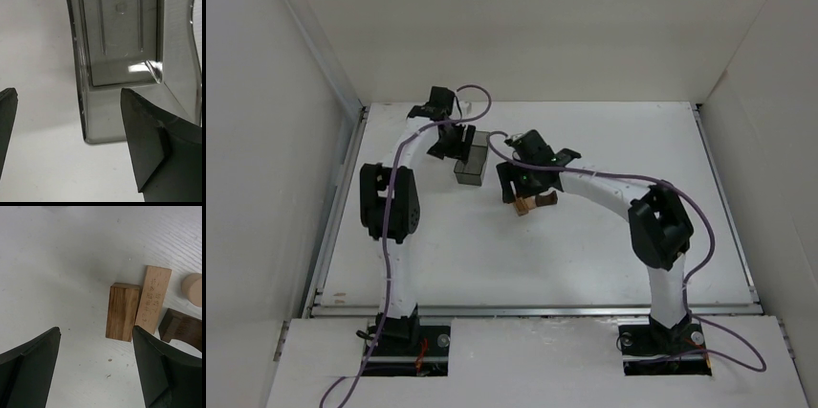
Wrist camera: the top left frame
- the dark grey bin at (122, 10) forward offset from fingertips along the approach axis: 73mm
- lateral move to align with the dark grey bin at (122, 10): right 44mm
